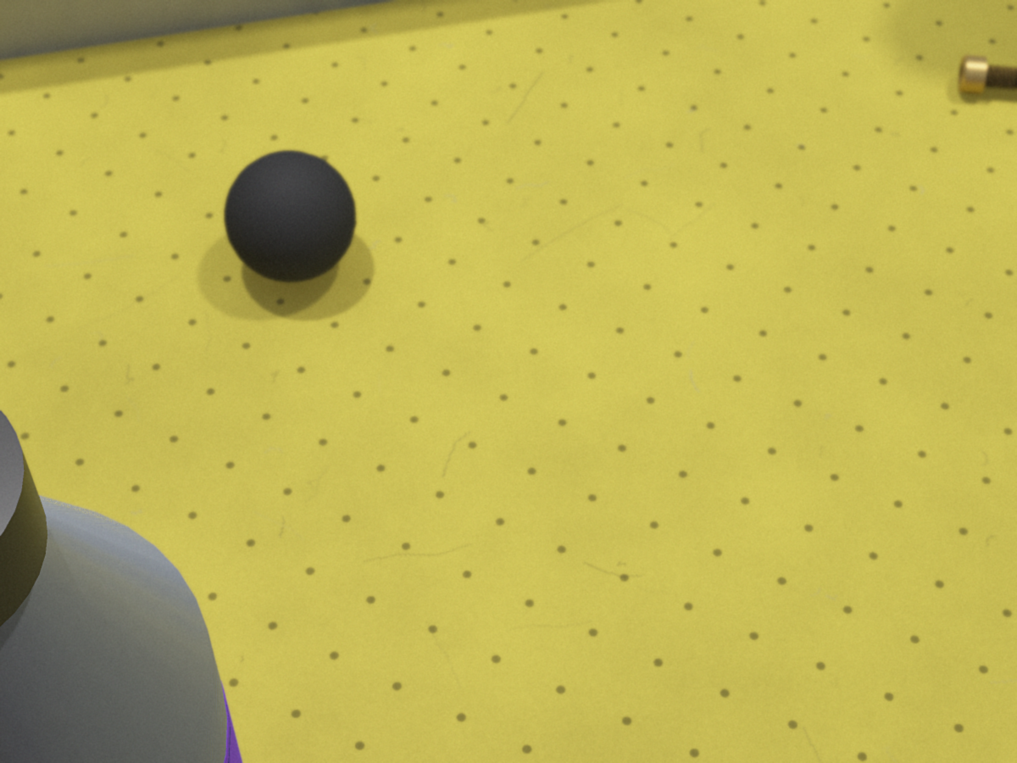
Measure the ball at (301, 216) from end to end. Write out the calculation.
True span ≈ 2.8 cm
Edges: (224, 216), (356, 216)
Span in the image = 356 − 224 = 132 px
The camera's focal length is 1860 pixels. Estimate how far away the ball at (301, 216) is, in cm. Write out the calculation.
Depth = focal length × true span ÷ span in the image = 1860 × 2.8 ÷ 132 = 39.5 cm
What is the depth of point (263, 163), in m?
0.400
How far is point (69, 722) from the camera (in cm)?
21.5
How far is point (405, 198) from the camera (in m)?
0.432
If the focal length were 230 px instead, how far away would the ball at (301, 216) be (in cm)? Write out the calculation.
Depth = focal length × true span ÷ span in the image = 230 × 2.8 ÷ 132 = 4.9 cm
